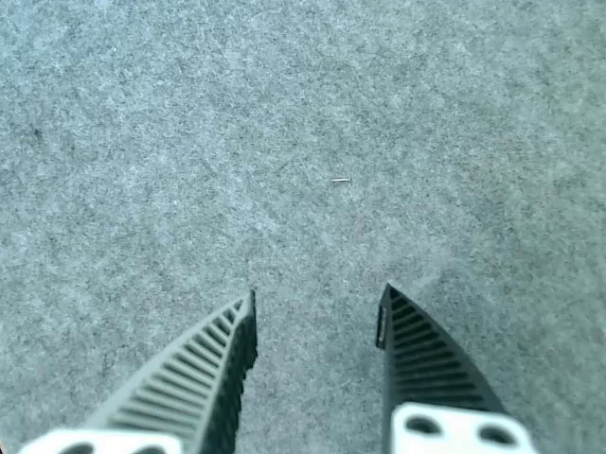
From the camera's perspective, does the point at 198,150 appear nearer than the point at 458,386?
No

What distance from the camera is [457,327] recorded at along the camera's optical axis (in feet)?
0.68

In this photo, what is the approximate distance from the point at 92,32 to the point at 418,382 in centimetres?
23.9

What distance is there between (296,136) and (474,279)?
11.4 centimetres

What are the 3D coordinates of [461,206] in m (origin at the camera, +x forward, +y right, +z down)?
(0.217, 0.081, -0.011)

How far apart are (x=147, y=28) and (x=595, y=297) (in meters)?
0.27

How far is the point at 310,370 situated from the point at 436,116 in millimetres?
144

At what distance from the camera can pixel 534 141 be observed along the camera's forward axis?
22.3 cm

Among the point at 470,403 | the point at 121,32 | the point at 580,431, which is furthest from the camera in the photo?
the point at 121,32

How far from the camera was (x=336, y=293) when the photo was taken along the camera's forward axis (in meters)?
0.21

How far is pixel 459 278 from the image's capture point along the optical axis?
8.29 inches

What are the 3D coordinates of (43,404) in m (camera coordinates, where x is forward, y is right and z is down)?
(0.198, -0.119, 0.082)

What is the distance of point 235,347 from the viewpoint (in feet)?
0.34

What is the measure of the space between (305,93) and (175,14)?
0.08 metres

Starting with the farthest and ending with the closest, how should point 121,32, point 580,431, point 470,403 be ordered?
point 121,32
point 580,431
point 470,403

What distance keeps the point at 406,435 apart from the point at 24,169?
0.22 metres

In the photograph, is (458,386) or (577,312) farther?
(577,312)

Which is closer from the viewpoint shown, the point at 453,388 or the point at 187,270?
the point at 453,388

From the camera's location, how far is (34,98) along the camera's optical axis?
22.2 centimetres

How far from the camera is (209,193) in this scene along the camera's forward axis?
215 millimetres

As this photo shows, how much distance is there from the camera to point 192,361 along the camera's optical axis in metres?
0.10

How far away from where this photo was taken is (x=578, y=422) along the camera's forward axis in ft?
0.66

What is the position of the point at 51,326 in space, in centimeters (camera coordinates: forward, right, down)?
(20.3, -11.8, 4.7)
